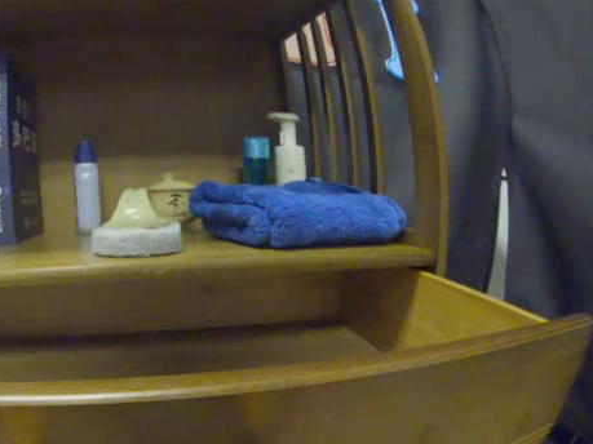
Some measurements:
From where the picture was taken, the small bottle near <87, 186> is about 0.480 metres away.
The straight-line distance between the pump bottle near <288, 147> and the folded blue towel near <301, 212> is 0.275 metres.
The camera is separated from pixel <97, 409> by 0.113 metres.
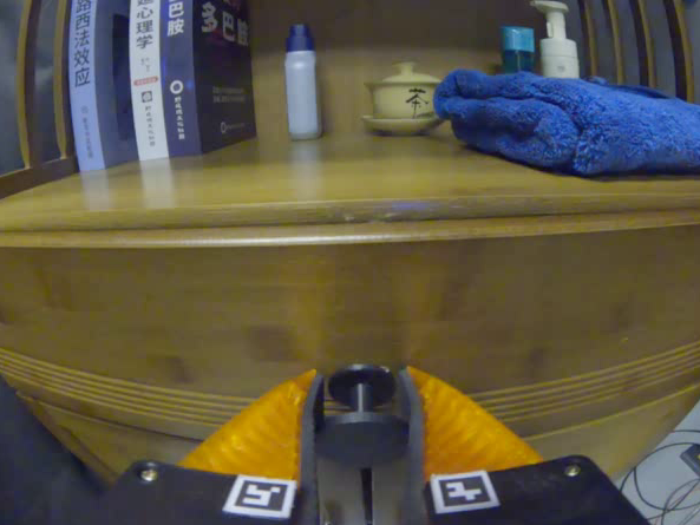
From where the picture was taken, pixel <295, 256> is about 0.131 metres away.
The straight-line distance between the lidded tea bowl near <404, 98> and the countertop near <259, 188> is 0.223 metres.
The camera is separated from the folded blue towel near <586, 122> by 0.140 metres.
